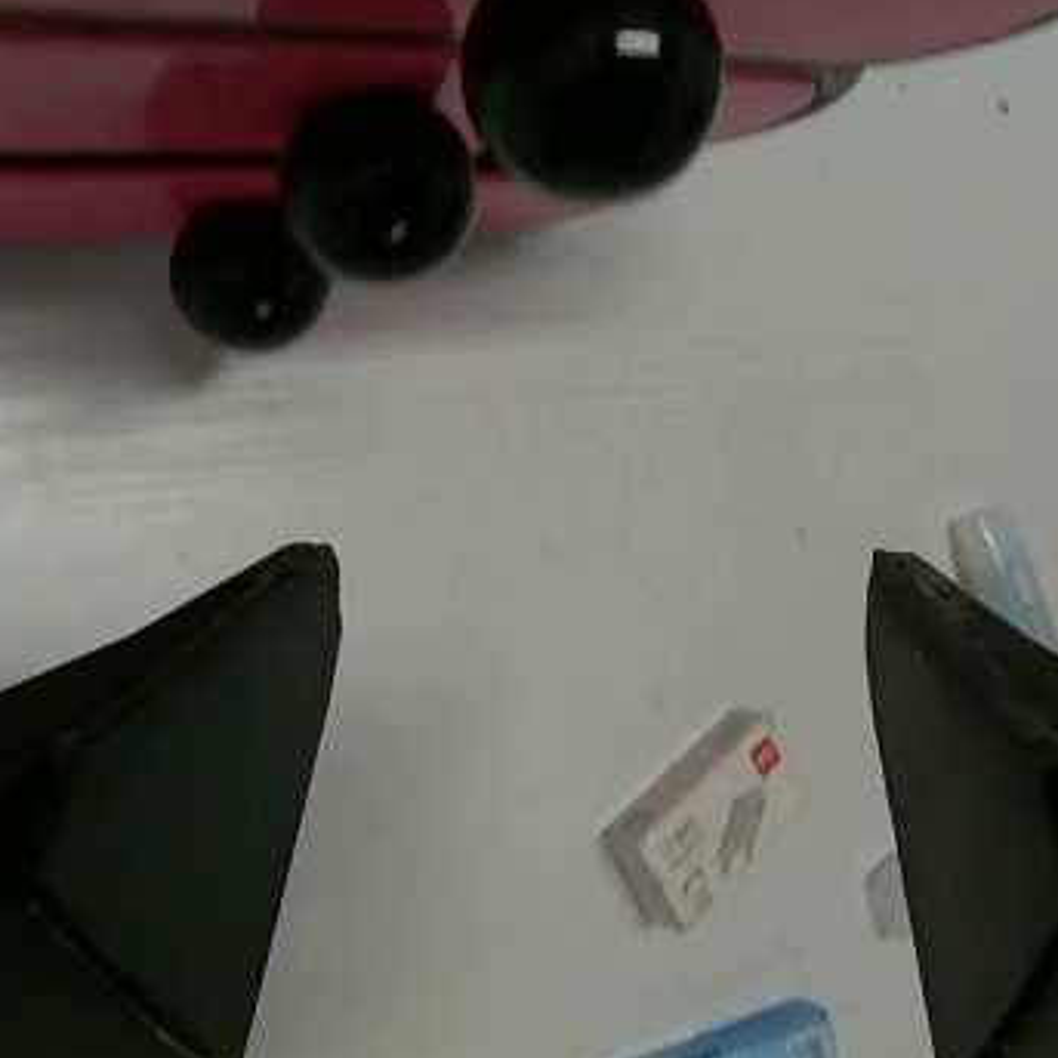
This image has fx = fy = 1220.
the white eraser @ (729, 797), width
A rough figure will do. Answer in a sentence.
Answer: My estimate is 33 mm.
what depth is the white eraser @ (729, 797) at
A rough figure will do. Answer in a sentence.
Answer: The camera is 323 mm from the white eraser @ (729, 797).
How long is the white eraser @ (729, 797) please? A rough figure will do. Answer in a sentence.
Answer: It's about 55 mm long.
